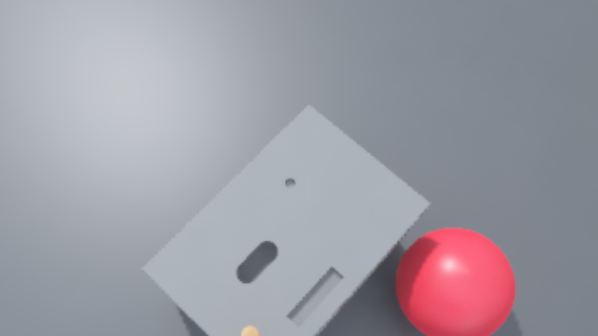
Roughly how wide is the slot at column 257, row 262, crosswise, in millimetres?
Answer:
~9 mm
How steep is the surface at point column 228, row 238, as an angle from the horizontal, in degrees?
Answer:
~0 deg
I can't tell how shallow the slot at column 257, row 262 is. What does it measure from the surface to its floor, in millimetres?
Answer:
~10 mm
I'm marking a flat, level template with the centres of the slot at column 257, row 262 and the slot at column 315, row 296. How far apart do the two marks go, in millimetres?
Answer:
~28 mm
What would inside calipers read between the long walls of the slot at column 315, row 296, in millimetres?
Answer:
~7 mm
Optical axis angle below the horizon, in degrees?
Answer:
~68 deg
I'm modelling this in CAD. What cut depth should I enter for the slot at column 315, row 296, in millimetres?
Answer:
~3 mm
